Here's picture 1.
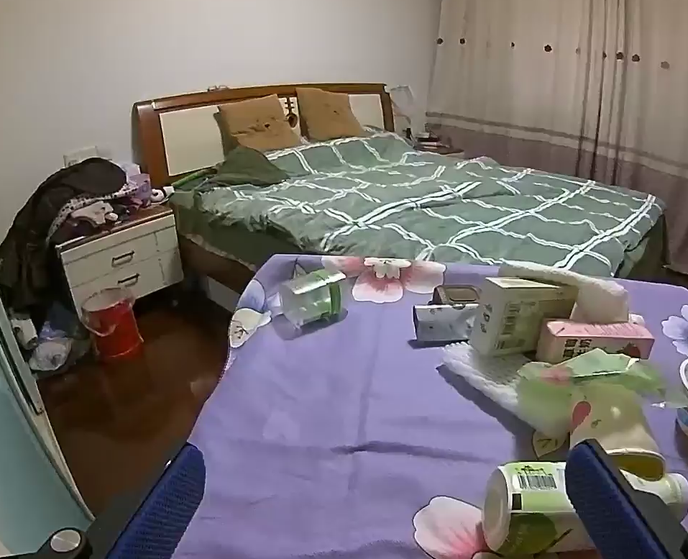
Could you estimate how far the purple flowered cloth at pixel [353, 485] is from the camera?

1.0 ft from the camera.

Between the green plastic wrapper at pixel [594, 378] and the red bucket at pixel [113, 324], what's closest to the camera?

The green plastic wrapper is nearer.

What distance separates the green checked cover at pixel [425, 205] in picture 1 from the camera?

That's 5.4 ft.

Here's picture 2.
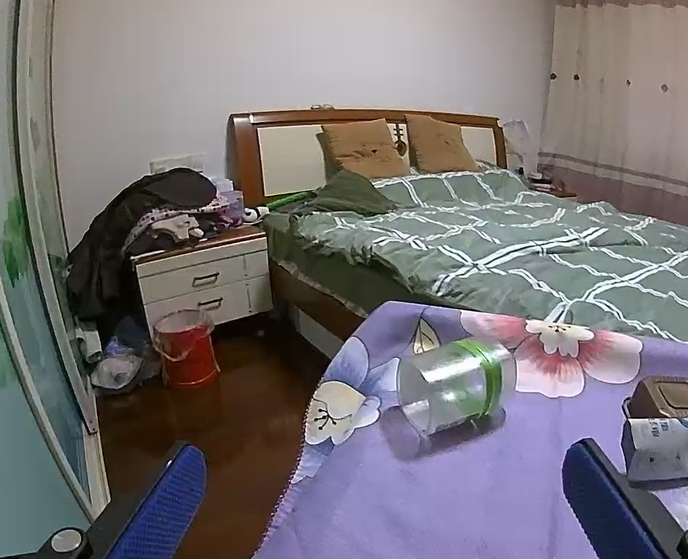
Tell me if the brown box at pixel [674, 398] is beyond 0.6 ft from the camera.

Yes.

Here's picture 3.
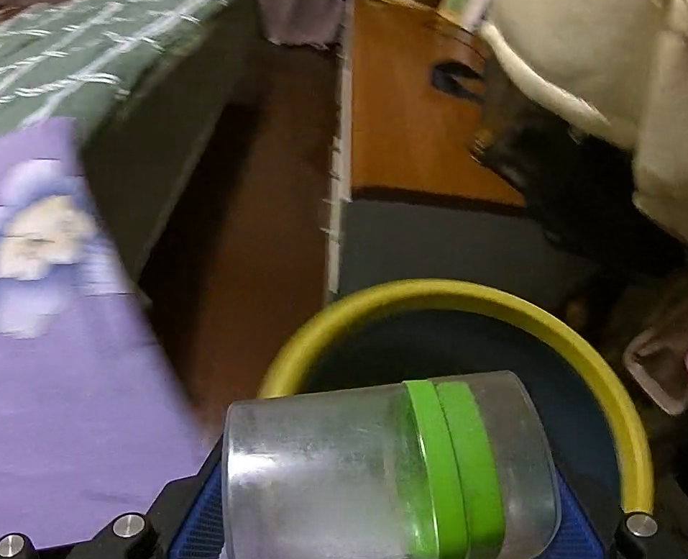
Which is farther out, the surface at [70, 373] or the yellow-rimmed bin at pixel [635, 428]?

The more distant is the yellow-rimmed bin at pixel [635, 428].

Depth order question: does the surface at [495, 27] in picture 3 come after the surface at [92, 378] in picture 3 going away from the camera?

Yes.

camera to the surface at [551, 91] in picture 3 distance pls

The surface at [551, 91] in picture 3 sits about 1.0 ft away.

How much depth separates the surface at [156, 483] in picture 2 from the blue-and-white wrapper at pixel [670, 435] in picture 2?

Something like 0.4 ft.

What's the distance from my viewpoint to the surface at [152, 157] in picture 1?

It's 7.2 ft away.

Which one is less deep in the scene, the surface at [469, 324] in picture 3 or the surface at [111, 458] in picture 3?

The nearer one is the surface at [111, 458] in picture 3.

